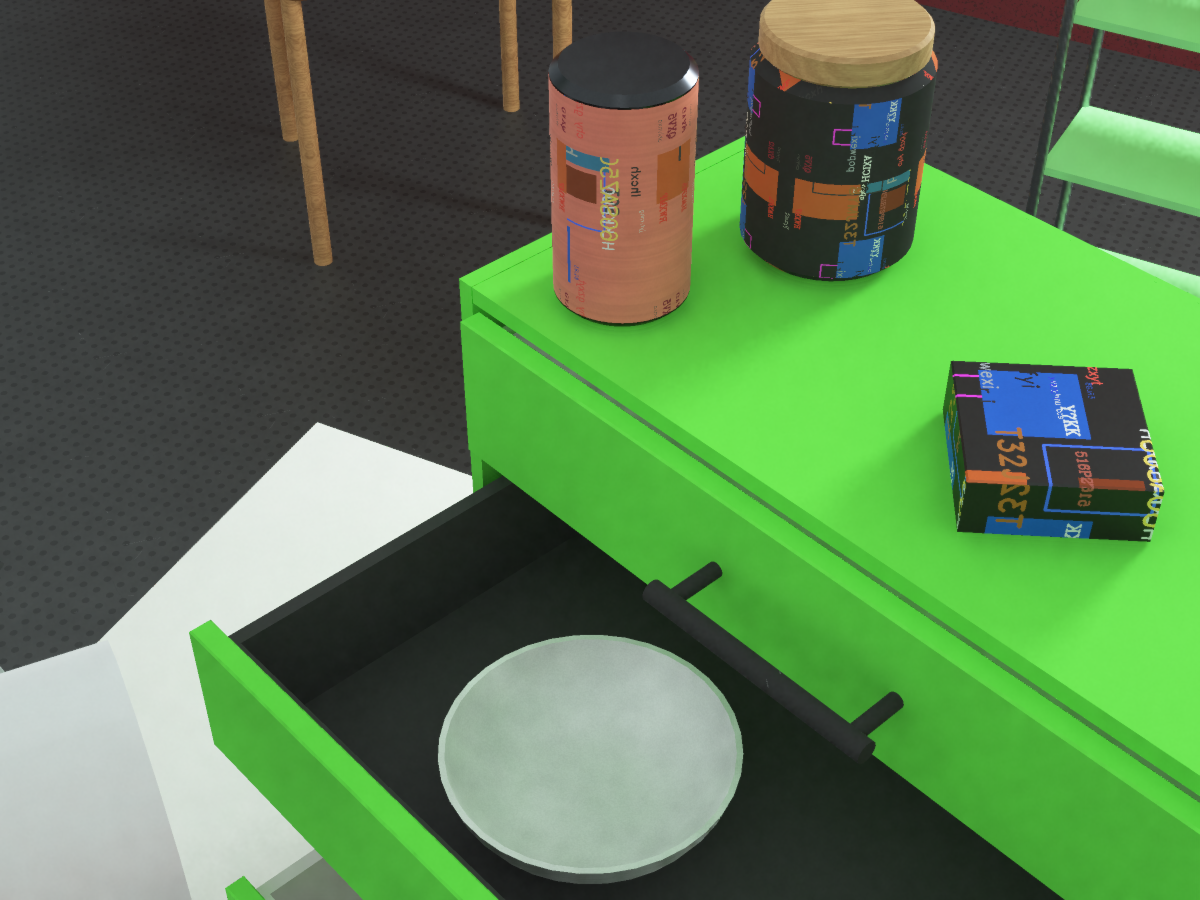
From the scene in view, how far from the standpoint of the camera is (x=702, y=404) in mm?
763

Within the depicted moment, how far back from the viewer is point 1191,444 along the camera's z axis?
0.742 meters

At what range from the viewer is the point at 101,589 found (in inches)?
81.70

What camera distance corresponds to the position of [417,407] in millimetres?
2340

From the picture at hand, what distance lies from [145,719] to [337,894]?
22.5 cm

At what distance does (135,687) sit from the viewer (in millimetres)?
1155

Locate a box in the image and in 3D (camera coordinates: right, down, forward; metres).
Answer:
(1050, 452), at (0.182, 0.001, 0.694)

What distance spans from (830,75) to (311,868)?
51.5cm

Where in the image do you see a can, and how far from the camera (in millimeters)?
(622, 176), 749 millimeters

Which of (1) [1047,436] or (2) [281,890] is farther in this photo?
(2) [281,890]

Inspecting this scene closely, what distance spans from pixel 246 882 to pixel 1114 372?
52.6cm

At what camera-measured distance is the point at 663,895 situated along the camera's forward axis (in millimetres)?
789

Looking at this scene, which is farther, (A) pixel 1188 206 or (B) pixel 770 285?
(A) pixel 1188 206

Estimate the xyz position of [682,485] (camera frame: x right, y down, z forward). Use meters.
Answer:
(0.036, 0.015, 0.748)

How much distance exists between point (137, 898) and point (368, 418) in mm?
1867

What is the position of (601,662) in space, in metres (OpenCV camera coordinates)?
(0.001, 0.106, 0.857)

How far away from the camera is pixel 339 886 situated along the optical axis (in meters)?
0.981

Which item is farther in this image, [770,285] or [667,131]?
[770,285]

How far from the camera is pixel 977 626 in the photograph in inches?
25.97
